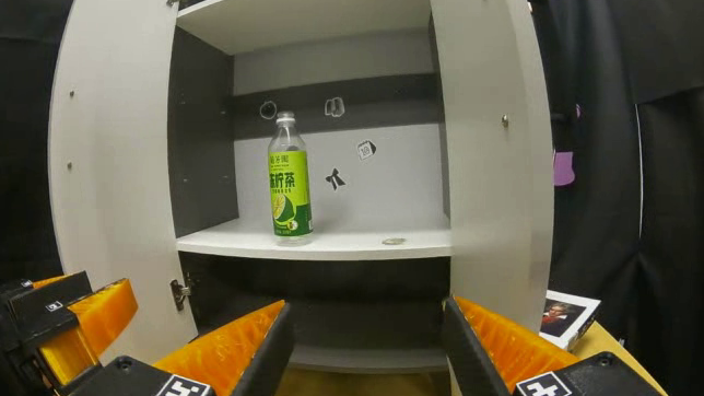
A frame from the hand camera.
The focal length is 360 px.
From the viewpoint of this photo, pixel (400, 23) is 615 mm away.
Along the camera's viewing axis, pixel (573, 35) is 851 mm out.
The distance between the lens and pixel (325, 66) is 734 mm.
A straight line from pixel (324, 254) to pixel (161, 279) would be 307 mm long.
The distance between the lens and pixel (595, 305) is 528 mm.
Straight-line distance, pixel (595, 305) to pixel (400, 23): 764 mm.
